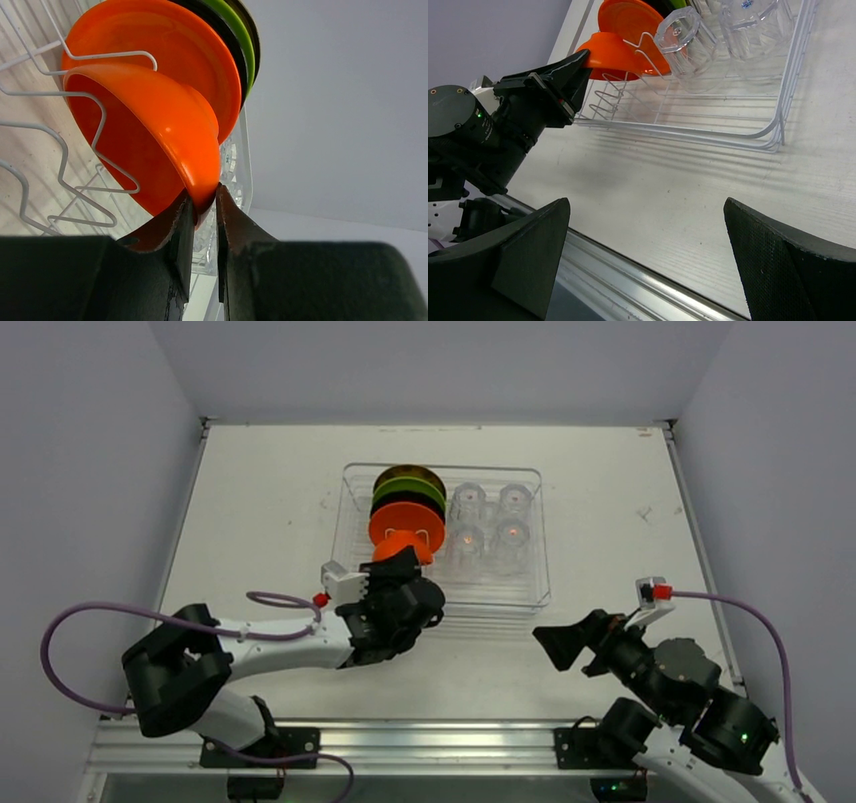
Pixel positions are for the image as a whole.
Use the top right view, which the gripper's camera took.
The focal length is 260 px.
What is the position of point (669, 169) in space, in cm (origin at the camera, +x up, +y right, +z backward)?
(-0.7, 3.4, -41.0)

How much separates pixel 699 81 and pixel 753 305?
0.37 meters

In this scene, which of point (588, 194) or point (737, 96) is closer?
point (737, 96)

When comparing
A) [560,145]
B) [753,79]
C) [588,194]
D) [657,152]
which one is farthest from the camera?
[560,145]

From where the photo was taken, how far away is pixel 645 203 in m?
0.42

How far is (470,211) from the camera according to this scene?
1.566 ft

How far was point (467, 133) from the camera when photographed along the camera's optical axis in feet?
0.79

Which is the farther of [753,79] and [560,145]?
[560,145]

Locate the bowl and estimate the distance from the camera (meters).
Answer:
[603,57], 0.350 meters

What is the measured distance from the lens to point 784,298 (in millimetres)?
85

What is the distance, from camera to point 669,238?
373 millimetres

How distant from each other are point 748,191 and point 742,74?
0.570 feet

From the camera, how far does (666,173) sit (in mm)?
411

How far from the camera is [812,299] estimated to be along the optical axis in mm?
71

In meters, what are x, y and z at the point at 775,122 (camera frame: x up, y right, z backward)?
(0.036, 0.108, -0.221)

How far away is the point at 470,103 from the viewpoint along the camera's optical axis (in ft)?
0.80

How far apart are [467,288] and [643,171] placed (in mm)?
378

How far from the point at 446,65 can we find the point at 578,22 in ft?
1.20
